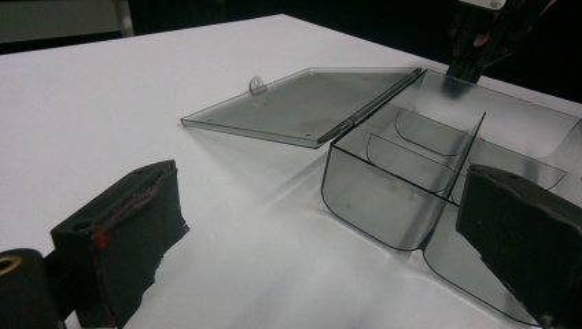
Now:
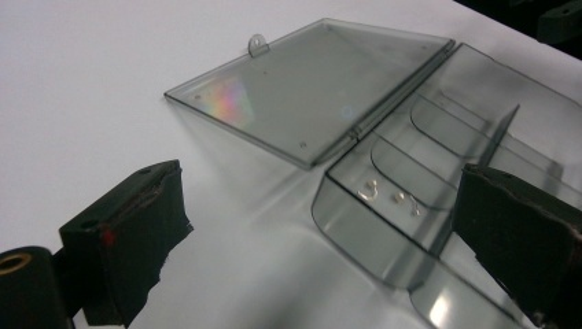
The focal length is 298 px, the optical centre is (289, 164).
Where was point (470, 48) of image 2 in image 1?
[434, 72]
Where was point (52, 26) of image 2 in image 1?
[81, 79]
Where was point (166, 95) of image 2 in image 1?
[182, 119]
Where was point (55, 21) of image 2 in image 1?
[84, 76]
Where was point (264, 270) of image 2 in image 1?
[284, 246]
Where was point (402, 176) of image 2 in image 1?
[397, 171]
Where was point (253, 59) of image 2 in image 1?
[253, 96]
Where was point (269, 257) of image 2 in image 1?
[288, 235]
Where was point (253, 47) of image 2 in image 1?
[253, 86]
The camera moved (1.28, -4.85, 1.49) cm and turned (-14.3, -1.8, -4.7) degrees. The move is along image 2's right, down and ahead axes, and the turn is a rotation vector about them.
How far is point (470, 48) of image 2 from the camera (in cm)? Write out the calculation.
Match in image 1: (434, 72)
Lens distortion: small
Without the rotation = (434, 72) rotated by (14.3, 1.8, 4.7) degrees = (475, -6)
Disparity in y = -6 − 48 = -54 px
Pixels from centre = -6 − 164 = -170 px
Depth = (focal length × move down − pixels from centre × move ahead) / disparity = (298 × (-4.85) − (-170) × 1.49) / (-54) = (-1445.3 − (-253.3)) / (-54) = -1192 / (-54) = 22.1 cm
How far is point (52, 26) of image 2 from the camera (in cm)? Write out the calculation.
Match in image 1: (81, 79)
Lens distortion: small
Without the rotation = (81, 79) rotated by (14.3, 1.8, 4.7) degrees = (83, -25)
Disparity in y = -25 − 26 = -51 px
Pixels from centre = -25 − 164 = -189 px
Depth = (focal length × move down − pixels from centre × move ahead) / disparity = (298 × (-4.85) − (-189) × 1.49) / (-51) = (-1445.3 − (-281.61)) / (-51) = -1163.69 / (-51) = 22.8 cm
